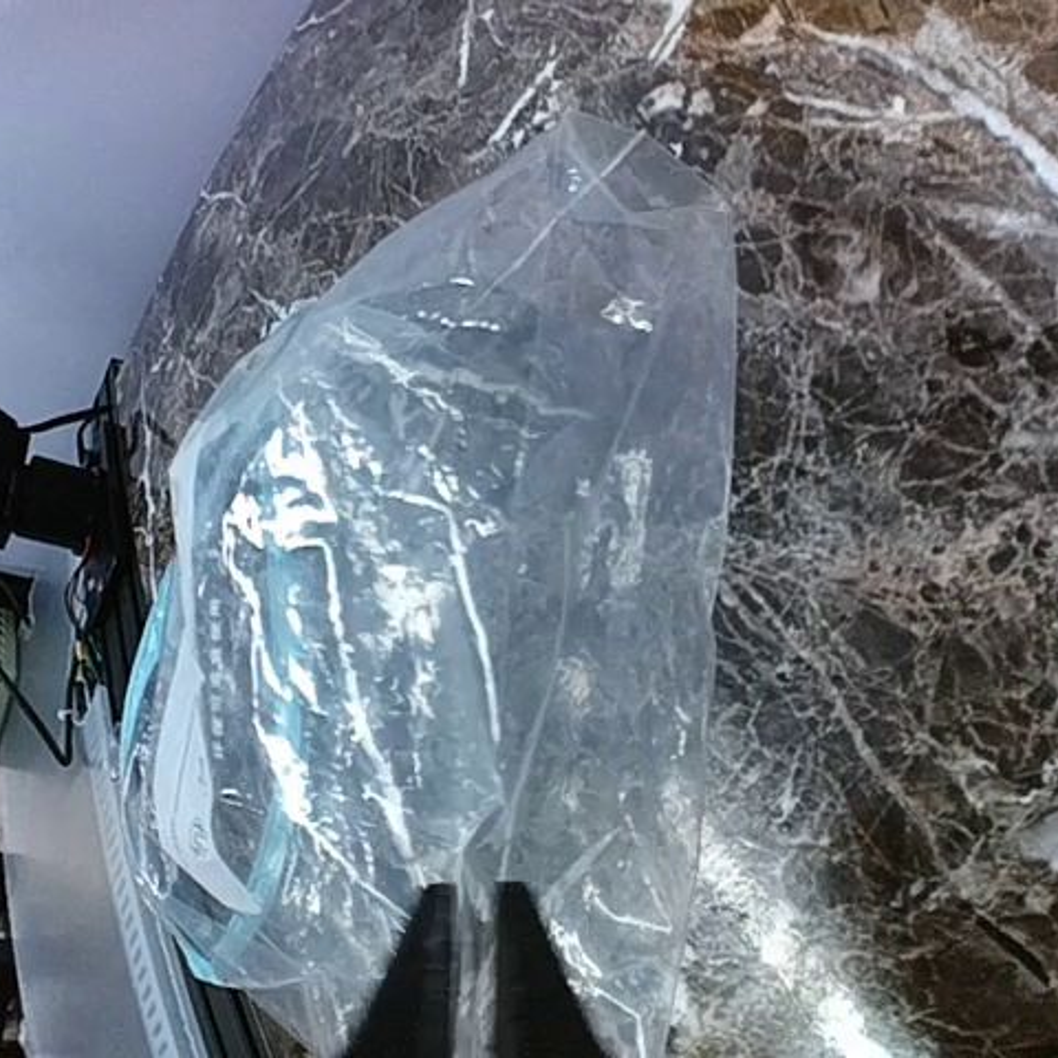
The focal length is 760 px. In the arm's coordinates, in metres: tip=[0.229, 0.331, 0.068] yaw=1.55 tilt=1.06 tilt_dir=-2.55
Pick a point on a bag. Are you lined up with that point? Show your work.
Bag: at (428, 662)
Spot straight below the gripper: (701, 870)
Offset right in the picture ≈ -0.028 m
Offset up in the picture ≈ 0.041 m
Picture right, in the arm's axes = (cos(yaw), sin(yaw)) = (cos(1.55), sin(1.55)) = (0.021, 1.000)
Picture up, in the arm's axes = (-sin(yaw), cos(yaw)) = (-1.000, 0.021)
Move = offset right × picture right + offset up × picture up = -0.028 × (0.021, 1.000) + 0.041 × (-1.000, 0.021) = (-0.042, -0.027) m
Target = tip + move = (0.229, 0.331) + (-0.042, -0.027) = (0.187, 0.304) m
Distance to move = √((-0.042)² + (-0.027)²) = 0.050 m
Lined up (within 0.02 m)? 0.050 ≥ 0.02, so no
